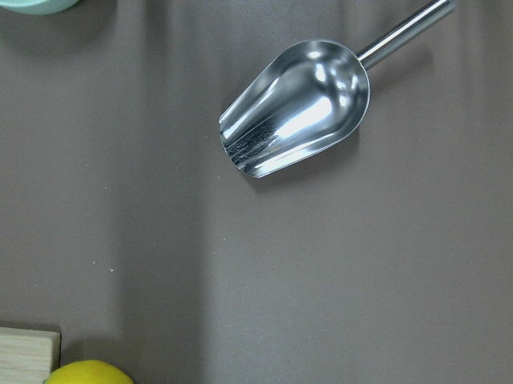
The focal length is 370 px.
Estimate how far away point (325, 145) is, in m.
0.341
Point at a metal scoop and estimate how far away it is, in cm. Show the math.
Pixel: (307, 102)
Opposite edges: (305, 41), (366, 106)
Size in the image = √((366 − 305)² + (106 − 41)²) = 89 px
True size ≈ 8.2 cm
Depth = focal length × true size / size in the image = 370 × 8.2 / 89 = 34.1 cm
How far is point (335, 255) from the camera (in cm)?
37.3
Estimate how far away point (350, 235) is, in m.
0.373
